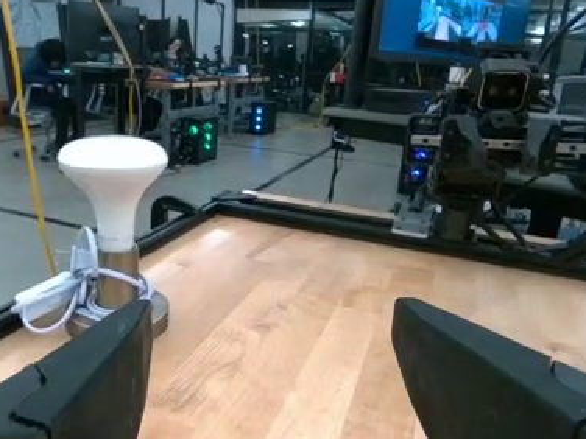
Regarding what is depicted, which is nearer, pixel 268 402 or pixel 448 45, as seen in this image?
pixel 268 402

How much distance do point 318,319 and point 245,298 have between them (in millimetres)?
85

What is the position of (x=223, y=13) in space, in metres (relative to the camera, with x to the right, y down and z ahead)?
(-0.800, -2.350, 5.717)

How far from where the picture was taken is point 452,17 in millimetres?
1220

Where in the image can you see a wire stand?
(120, 273)

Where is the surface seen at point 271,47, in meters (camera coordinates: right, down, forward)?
(-0.259, -1.989, 5.881)

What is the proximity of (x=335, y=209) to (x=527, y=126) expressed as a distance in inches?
14.91

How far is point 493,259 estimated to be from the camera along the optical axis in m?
0.733

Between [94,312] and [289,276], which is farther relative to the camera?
[289,276]

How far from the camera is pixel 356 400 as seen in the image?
0.402 metres

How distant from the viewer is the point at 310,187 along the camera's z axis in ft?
13.500

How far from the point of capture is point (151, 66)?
472.9cm

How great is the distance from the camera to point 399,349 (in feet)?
0.351

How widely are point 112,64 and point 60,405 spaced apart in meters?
4.681

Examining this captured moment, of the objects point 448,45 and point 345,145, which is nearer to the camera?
point 448,45

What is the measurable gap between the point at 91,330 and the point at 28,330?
1.377 ft

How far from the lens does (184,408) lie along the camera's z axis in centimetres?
36.6

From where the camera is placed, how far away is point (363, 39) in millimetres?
1198
